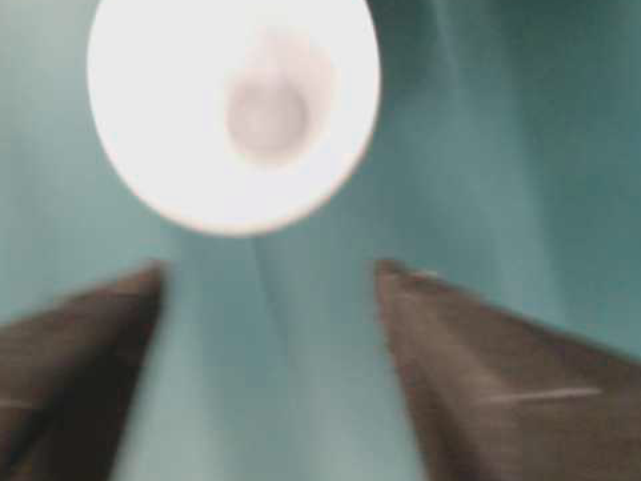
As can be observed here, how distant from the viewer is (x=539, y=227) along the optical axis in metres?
0.303

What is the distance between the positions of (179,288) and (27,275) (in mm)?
58

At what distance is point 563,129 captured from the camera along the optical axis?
30.4 centimetres

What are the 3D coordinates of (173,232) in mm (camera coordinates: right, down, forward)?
(-53, -3, 314)

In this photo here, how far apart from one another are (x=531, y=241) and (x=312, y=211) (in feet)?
0.251

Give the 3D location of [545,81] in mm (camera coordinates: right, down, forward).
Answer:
(78, -55, 305)

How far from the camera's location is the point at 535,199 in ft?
0.996

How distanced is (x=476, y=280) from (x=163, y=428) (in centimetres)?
12.5

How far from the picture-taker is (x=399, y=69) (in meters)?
0.309

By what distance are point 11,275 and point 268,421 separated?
11.0 centimetres

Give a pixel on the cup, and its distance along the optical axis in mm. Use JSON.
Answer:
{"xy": [236, 79], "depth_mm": 303}

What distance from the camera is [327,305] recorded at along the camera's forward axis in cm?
30.8

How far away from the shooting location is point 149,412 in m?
0.314

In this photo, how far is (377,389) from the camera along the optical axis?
12.07 inches

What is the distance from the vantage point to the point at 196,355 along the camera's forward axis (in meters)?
0.312
